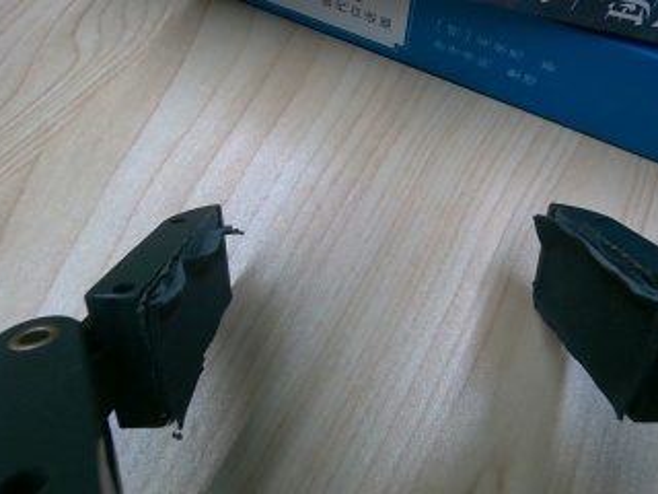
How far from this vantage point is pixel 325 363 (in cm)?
9.7

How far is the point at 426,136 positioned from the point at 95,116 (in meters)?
0.09

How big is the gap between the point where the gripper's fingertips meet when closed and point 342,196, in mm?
20

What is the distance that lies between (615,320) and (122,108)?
5.17 inches

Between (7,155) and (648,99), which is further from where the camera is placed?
(7,155)

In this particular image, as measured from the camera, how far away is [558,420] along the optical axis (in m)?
0.09

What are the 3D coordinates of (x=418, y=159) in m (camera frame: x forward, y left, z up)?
(0.118, -0.024, 0.023)

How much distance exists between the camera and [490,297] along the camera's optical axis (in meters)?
0.10

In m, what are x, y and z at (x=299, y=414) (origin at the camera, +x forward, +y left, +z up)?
(0.093, 0.006, -0.035)

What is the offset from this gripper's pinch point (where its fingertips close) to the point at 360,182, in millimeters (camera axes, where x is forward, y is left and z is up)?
(5, 8, 19)

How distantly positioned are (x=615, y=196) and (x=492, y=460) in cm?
7.3

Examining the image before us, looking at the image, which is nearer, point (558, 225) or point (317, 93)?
point (558, 225)

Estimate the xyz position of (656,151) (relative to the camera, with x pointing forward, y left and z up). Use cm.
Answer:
(11.0, -8.5, 2.5)

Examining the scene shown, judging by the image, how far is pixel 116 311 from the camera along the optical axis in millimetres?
64

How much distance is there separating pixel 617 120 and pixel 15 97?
0.17 metres

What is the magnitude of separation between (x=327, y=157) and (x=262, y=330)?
0.05m

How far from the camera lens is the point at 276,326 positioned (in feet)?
0.33

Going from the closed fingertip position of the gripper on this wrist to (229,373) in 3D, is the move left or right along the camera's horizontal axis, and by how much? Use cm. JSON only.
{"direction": "left", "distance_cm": 3.7}

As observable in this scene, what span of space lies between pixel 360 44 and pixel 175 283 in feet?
0.32

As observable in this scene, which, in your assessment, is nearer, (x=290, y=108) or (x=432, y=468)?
(x=432, y=468)

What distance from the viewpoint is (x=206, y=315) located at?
81 millimetres

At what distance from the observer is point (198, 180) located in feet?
0.39

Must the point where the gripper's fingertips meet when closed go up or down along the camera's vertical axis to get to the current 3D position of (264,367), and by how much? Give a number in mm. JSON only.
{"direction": "down", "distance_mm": 24}

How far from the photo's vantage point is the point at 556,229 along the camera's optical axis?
0.08 m

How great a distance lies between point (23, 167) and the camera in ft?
0.40
